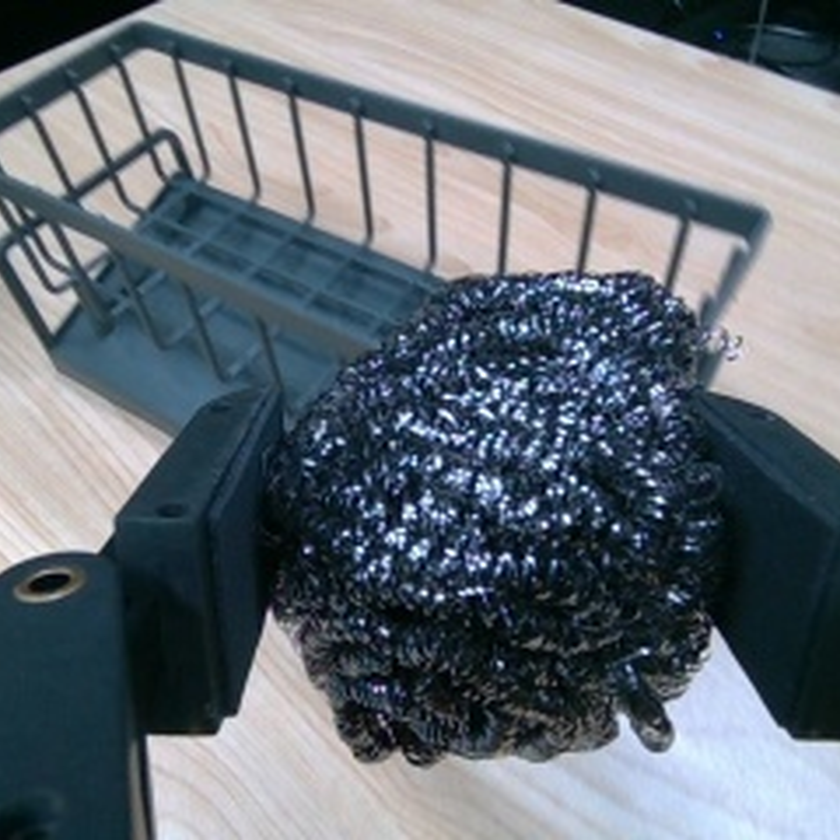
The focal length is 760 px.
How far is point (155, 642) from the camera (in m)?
0.073
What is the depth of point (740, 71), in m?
0.426
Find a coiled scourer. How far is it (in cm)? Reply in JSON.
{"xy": [498, 523], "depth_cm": 7.4}
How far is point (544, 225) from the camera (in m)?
0.352
